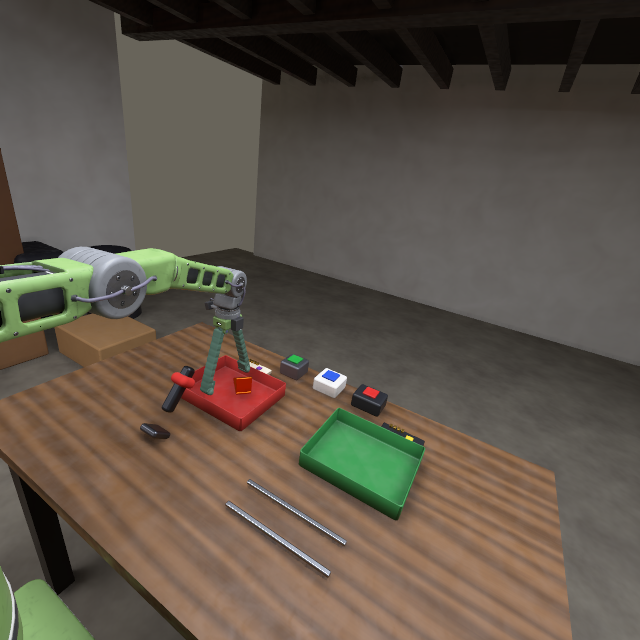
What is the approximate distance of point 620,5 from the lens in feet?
5.389

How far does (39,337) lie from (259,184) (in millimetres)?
3846

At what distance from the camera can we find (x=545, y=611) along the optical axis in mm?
638

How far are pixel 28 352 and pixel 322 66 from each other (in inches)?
142.56

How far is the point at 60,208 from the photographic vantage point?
2953 millimetres

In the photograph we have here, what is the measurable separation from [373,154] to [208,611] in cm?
467.7

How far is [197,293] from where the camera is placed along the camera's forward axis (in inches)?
153.94

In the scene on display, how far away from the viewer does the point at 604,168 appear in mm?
3324

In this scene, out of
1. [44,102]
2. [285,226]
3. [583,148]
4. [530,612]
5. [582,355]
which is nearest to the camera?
[530,612]

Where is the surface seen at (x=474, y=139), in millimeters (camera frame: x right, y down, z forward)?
(1715, -2004, 3776)

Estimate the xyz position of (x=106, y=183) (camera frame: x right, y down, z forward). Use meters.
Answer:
(-2.016, -1.289, 3.212)

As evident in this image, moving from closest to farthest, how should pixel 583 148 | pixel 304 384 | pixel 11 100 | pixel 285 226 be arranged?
pixel 304 384
pixel 11 100
pixel 583 148
pixel 285 226

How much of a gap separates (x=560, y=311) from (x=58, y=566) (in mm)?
4607

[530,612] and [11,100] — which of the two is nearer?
[530,612]

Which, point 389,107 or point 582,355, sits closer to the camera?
point 582,355

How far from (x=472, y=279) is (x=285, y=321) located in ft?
7.890

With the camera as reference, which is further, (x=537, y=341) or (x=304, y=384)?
(x=537, y=341)

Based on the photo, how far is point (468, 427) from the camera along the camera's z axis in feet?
7.663

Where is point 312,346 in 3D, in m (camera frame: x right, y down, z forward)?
(-0.068, 0.242, 3.106)

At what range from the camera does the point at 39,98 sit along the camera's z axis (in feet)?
8.574

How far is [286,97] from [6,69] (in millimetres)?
3166

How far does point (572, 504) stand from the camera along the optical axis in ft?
6.071

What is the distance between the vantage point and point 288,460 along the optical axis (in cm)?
88.6
